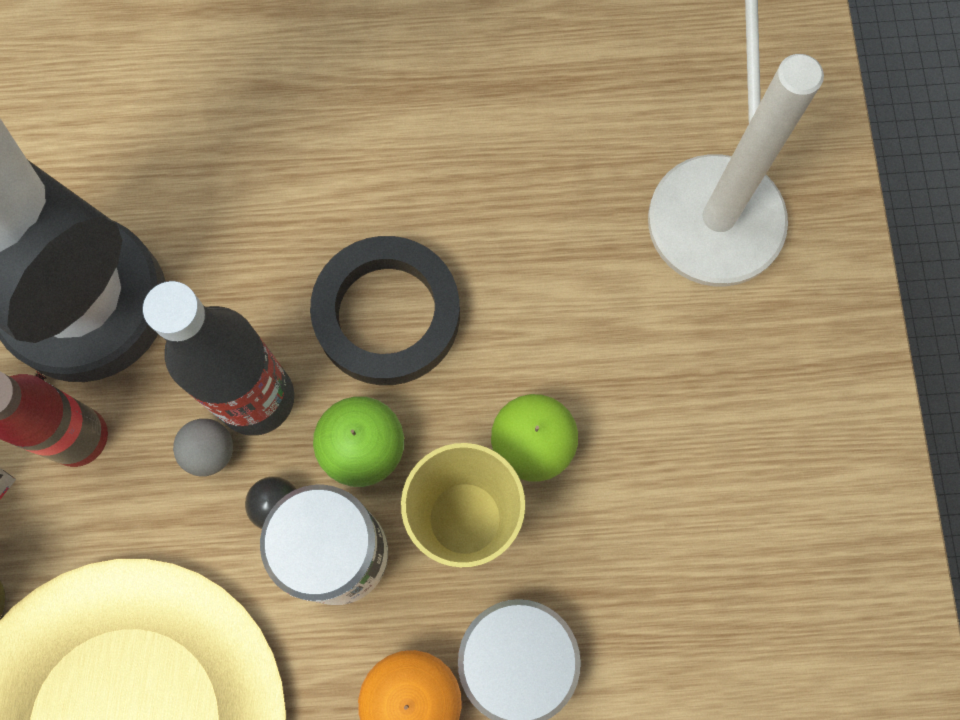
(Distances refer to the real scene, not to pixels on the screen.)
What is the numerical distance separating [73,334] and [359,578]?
0.294 metres

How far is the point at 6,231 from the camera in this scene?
62.1 cm

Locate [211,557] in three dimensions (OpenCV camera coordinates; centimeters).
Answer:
(-19.8, 14.6, 78.1)

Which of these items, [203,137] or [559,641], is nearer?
[559,641]

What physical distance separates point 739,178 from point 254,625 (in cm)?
46.6

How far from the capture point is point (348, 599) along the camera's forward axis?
0.728 meters

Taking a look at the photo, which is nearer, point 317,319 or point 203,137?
point 317,319

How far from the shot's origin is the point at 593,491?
0.793m

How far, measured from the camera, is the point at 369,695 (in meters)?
0.704

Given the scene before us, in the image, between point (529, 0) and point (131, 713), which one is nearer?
point (131, 713)

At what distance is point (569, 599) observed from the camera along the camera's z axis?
773 millimetres

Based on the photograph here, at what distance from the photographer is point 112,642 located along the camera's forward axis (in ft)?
2.499

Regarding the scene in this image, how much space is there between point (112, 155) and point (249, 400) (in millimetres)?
286

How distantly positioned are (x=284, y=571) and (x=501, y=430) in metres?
0.183

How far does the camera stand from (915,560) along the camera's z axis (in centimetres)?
78.0

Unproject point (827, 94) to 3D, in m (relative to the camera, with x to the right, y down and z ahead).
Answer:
(0.288, -0.220, 0.876)

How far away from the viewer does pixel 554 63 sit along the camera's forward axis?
883 millimetres
